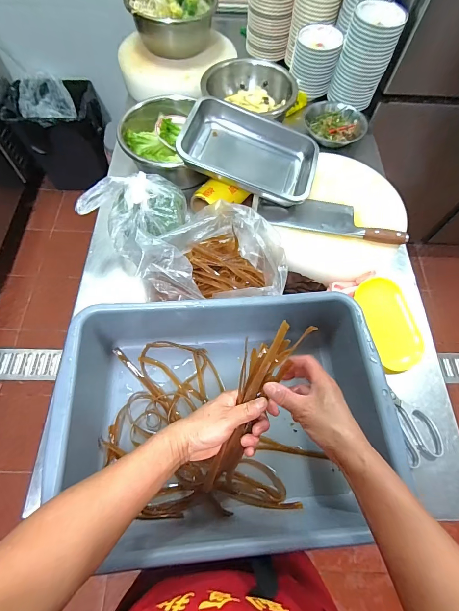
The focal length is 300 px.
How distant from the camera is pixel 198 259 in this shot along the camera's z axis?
0.66 metres

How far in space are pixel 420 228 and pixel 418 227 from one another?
1.6 centimetres

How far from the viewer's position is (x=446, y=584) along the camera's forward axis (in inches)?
10.00

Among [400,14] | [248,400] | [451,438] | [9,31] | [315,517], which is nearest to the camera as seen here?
[248,400]

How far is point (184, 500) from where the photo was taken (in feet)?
1.66

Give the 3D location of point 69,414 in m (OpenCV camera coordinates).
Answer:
(-0.237, 0.162, 0.447)

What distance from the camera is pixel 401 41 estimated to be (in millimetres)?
729

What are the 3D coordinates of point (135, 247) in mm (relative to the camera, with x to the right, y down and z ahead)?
(-173, -107, 556)

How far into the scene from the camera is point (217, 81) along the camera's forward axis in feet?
2.64

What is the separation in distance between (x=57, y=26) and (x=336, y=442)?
176.7 cm

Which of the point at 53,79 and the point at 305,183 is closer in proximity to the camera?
the point at 305,183

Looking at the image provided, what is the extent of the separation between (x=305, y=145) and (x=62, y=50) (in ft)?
4.18

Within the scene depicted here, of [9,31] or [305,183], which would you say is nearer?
[305,183]

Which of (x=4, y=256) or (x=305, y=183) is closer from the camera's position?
(x=305, y=183)

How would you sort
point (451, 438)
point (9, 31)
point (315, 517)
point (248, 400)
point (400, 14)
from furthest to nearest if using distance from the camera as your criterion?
point (9, 31) → point (400, 14) → point (451, 438) → point (315, 517) → point (248, 400)

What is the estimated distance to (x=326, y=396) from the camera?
0.35 meters

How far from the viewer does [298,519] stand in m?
0.47

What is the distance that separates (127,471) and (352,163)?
0.78 meters

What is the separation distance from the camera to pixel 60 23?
48.19 inches

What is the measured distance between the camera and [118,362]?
610mm

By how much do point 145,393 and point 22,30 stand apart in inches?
61.71

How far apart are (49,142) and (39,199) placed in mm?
319

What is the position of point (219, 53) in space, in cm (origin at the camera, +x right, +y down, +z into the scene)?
(-2.9, -73.8, 88.6)
